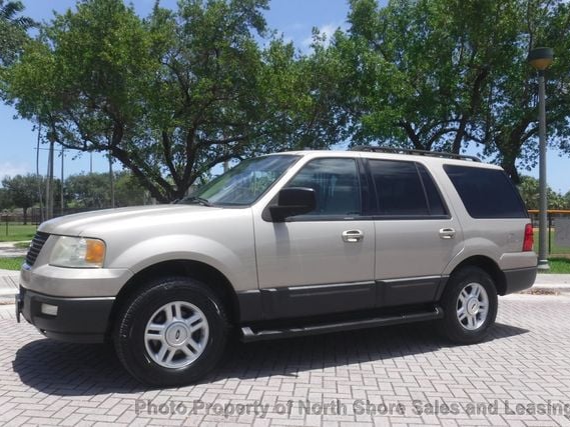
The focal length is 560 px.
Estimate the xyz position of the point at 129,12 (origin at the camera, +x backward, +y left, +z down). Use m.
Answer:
(-15.99, 4.46, -5.79)

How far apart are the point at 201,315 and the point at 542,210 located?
34.3 ft

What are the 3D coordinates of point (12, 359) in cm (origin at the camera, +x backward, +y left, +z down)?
(-534, 261, 140)

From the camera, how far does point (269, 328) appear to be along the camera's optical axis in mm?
4856

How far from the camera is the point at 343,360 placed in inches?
212

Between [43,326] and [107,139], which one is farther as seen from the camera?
[107,139]

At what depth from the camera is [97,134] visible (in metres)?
18.2

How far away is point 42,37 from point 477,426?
18359 mm

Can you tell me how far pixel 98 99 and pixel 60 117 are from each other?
249 centimetres

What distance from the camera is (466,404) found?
4216mm

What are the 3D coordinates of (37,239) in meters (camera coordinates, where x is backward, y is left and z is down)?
(-4.78, 2.12, 0.22)

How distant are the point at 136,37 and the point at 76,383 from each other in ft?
40.4

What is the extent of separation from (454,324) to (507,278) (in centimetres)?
93

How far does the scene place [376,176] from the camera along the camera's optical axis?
552cm

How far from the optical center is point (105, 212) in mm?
4910

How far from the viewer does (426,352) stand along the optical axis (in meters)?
5.70

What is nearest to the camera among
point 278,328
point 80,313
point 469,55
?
point 80,313

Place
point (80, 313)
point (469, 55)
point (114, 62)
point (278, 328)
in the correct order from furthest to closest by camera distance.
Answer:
point (469, 55), point (114, 62), point (278, 328), point (80, 313)

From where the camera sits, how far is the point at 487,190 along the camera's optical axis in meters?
6.36

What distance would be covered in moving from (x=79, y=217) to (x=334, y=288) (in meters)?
2.29

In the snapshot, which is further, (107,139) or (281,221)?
(107,139)

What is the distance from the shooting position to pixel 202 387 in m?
4.51

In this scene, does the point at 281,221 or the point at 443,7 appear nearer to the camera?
the point at 281,221
